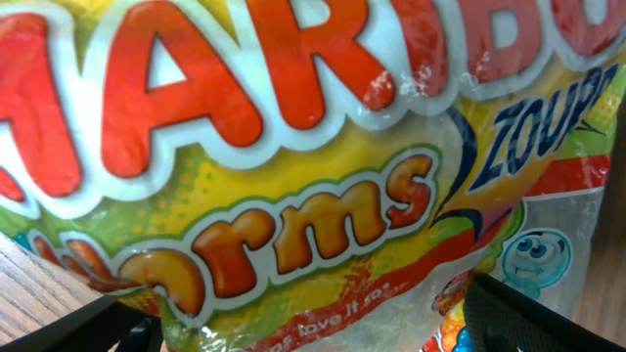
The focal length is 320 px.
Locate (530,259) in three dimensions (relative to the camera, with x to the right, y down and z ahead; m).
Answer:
(0.056, 0.022, 0.083)

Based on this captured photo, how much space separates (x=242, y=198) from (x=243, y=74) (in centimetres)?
1.8

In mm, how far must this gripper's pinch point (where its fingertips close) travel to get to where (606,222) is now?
96

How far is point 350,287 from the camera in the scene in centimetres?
6.2

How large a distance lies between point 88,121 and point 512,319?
0.092m

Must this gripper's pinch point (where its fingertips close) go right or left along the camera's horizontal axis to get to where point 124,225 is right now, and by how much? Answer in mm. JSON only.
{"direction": "left", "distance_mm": 29}

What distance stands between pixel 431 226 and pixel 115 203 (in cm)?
5.4

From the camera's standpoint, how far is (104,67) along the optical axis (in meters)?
0.044

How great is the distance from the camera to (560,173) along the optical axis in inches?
2.99

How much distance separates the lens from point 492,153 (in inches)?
2.20

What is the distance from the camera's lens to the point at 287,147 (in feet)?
0.160

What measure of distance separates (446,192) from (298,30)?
0.037 meters

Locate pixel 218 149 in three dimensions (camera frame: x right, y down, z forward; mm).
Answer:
(-14, -4, 47)

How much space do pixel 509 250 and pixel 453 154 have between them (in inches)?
1.79

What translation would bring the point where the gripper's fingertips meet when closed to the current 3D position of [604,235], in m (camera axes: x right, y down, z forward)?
(0.096, -0.014, 0.008)

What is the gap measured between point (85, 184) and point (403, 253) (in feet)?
0.179

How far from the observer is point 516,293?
78 mm

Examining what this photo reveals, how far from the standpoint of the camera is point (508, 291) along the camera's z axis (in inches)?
3.12

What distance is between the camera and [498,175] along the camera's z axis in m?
0.058

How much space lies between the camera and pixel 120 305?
7.2cm

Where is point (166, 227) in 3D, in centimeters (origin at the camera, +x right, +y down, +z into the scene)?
(-2.4, 0.8, 5.0)
